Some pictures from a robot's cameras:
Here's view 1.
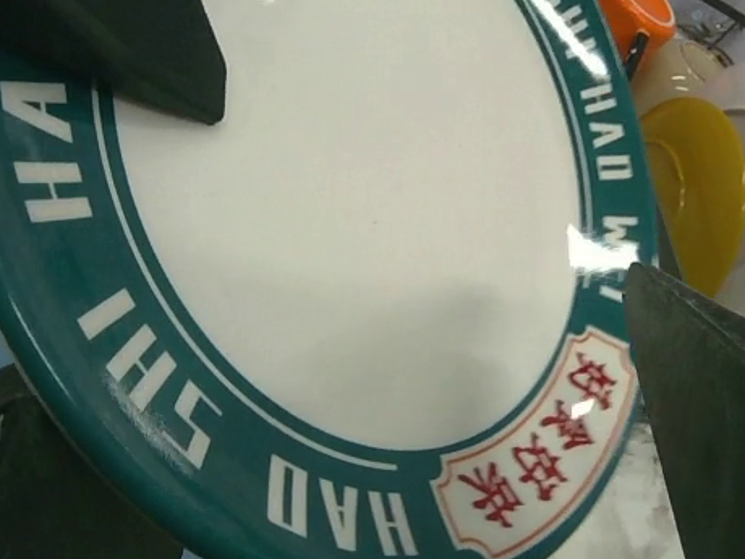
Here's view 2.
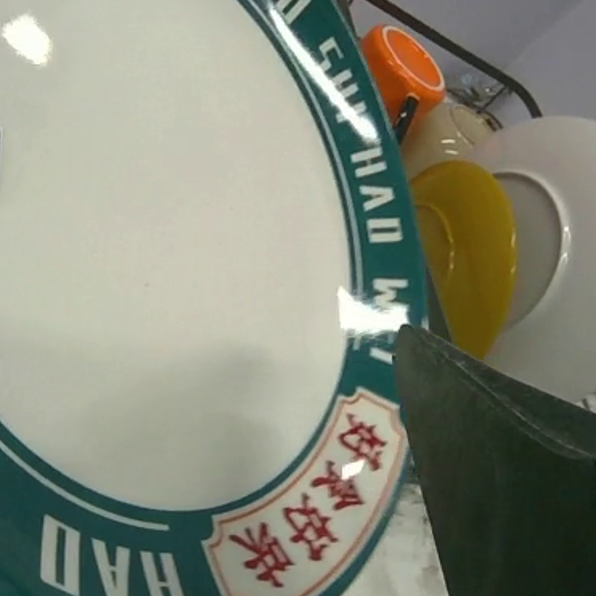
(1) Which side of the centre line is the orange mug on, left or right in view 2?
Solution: right
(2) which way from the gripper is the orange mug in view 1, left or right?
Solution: right
